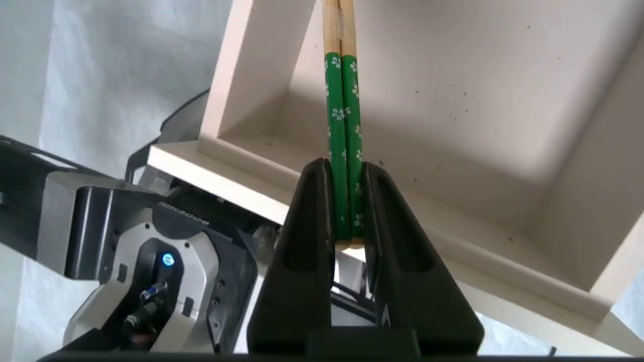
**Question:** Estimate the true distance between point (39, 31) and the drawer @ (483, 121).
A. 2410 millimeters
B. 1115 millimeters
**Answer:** B.

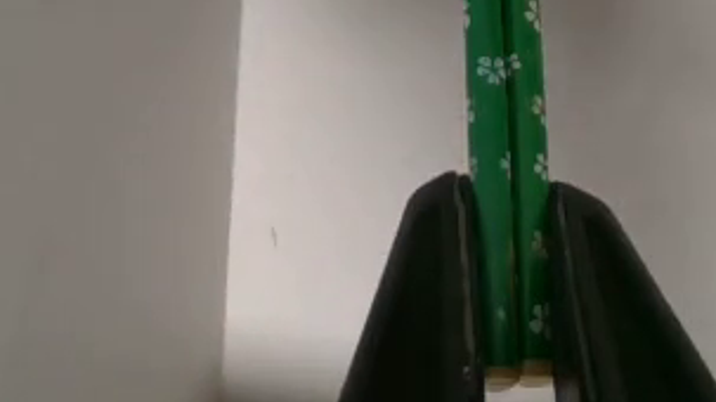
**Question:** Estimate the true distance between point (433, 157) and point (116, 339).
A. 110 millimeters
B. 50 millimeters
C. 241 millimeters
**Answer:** A.

